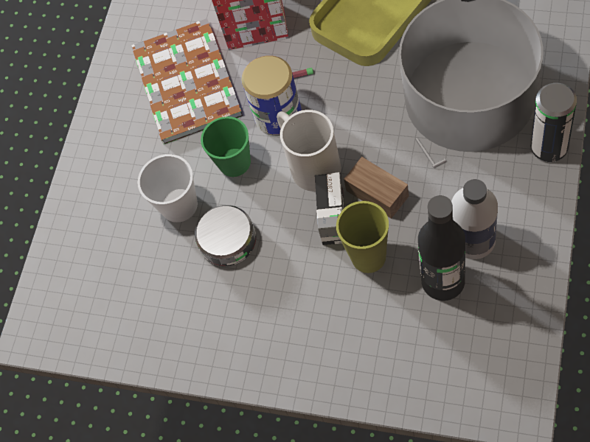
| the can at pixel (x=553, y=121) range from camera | 142 centimetres |
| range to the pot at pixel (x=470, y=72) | 160 centimetres |
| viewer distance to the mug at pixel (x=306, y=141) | 156 centimetres |
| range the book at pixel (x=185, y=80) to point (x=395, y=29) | 34 centimetres |
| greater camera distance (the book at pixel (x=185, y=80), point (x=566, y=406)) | Point (x=566, y=406) |
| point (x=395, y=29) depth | 162 centimetres |
